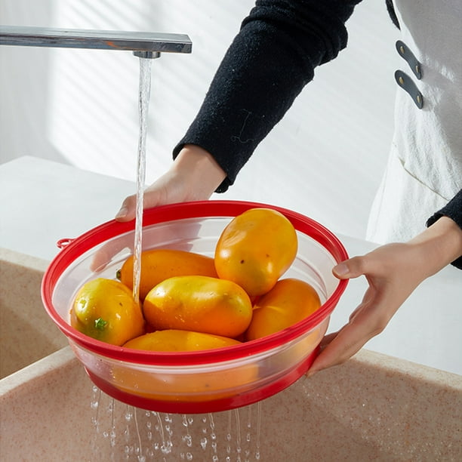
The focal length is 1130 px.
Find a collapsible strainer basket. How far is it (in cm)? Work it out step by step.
Pixel: (195, 366)
Edge pixels: (46, 307), (327, 318)
Size in the image = sqrt((327 - 46)**2 + (318 - 307)**2) = 281 px
Physical size ~ 23.8 cm
Distance from the camera = focal length * physical size / size in the image = 1130 * 23.8 / 281 = 95.7 cm
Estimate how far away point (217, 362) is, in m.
0.890
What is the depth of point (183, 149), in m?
1.283
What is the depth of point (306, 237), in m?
1.091
